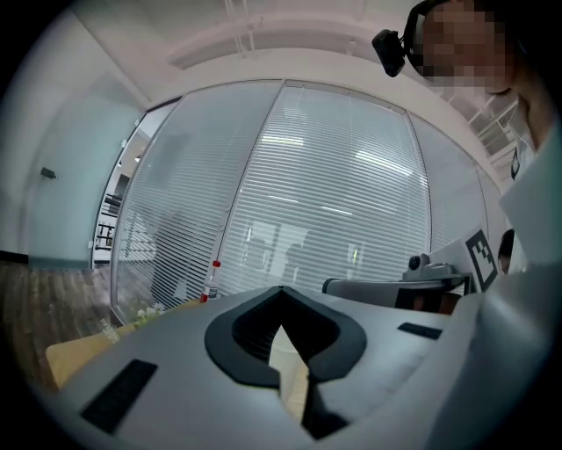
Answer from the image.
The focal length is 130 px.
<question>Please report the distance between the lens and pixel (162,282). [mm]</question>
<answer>581 mm</answer>
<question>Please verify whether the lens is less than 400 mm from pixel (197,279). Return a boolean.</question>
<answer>False</answer>
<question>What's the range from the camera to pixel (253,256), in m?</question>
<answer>0.571 m</answer>
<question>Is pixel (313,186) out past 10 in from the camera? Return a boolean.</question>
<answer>True</answer>
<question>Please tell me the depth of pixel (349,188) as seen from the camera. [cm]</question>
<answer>58.4 cm</answer>
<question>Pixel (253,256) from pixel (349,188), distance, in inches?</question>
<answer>21.6 in</answer>
